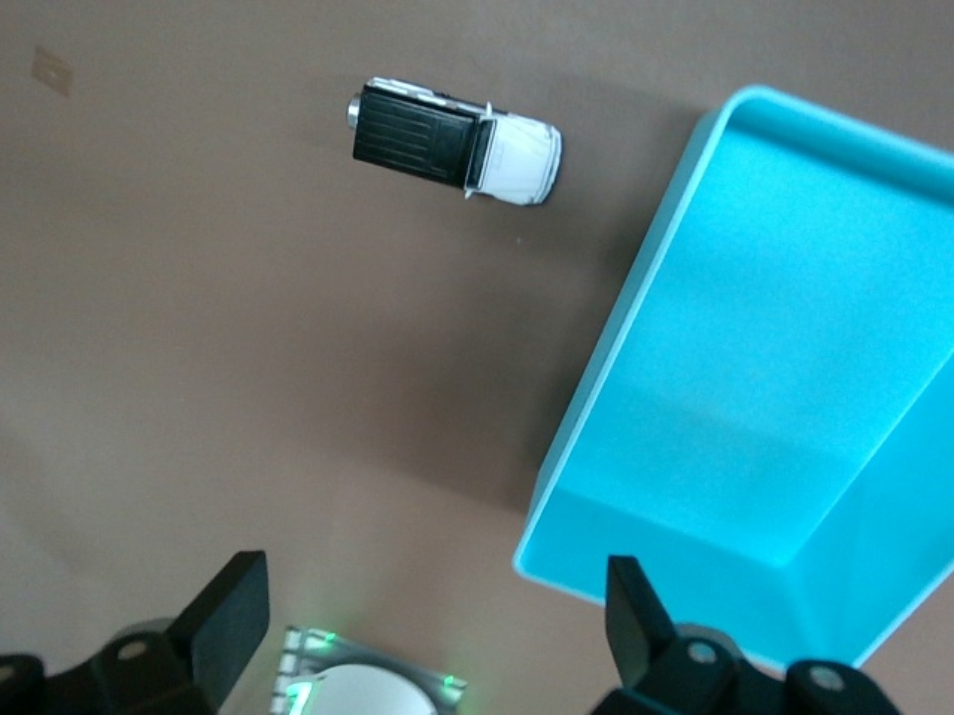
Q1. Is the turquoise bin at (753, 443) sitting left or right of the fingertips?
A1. right

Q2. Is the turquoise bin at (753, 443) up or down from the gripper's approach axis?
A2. down

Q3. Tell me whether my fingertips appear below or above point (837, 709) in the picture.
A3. above

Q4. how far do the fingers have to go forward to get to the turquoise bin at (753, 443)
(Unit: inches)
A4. around 10.5 in

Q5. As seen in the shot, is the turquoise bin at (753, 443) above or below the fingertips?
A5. above

